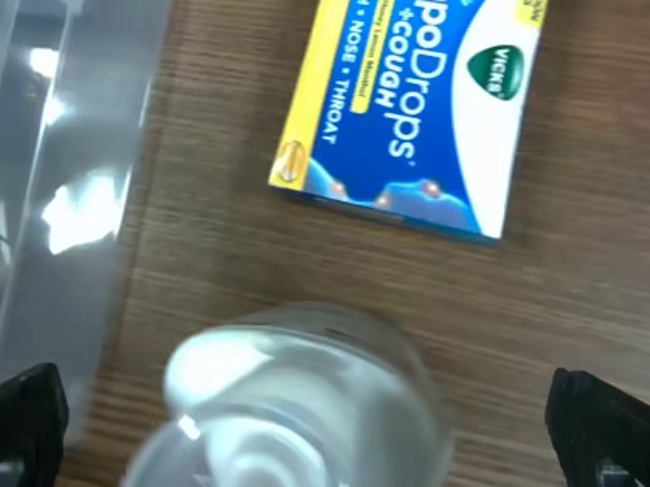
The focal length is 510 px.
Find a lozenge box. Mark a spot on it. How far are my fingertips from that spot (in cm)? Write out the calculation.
Where the fingertips would meet: at (318, 391), depth ≈ 9.5 cm
Lozenge box: at (397, 145), depth ≈ 17.1 cm
Ahead = object depth - fingertip depth = 17.1 - 9.5 = 7.6 cm
Right of the fingertips ≈ 2.7 cm
Down from the fingertips ≈ -5.6 cm
Straight-line distance = sqrt(ahead^2 + right^2 + down^2) = sqrt(7.6^2 + 2.7^2 + (-5.6)^2) = 9.8 cm
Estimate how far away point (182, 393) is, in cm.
10.4
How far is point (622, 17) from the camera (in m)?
0.196
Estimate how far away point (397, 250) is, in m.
0.195
